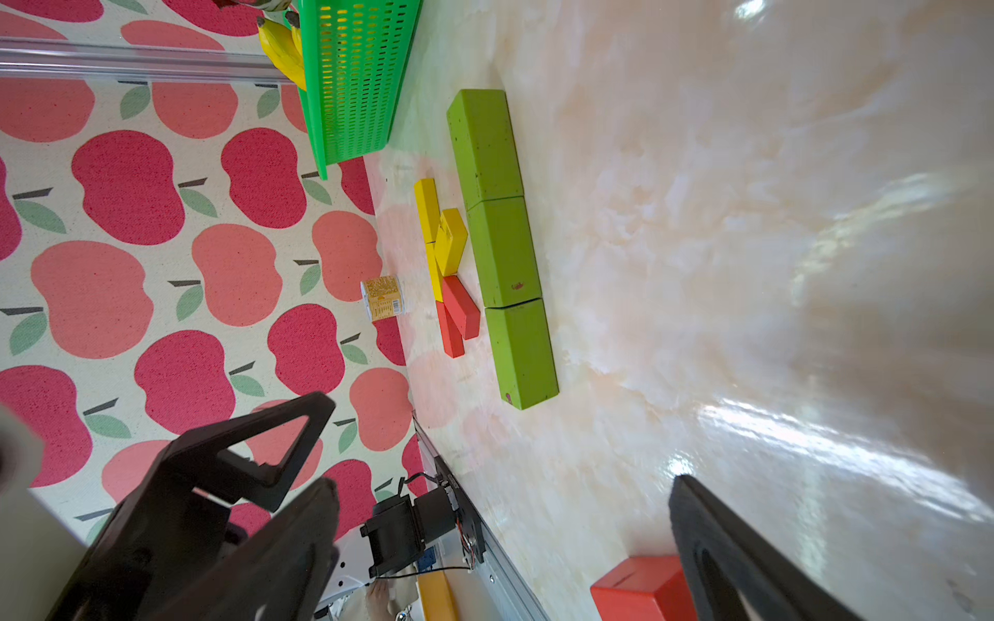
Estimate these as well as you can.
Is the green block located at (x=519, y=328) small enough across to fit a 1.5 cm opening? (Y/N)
N
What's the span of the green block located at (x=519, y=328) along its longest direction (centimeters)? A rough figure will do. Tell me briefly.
I make the green block located at (x=519, y=328) about 6 cm.
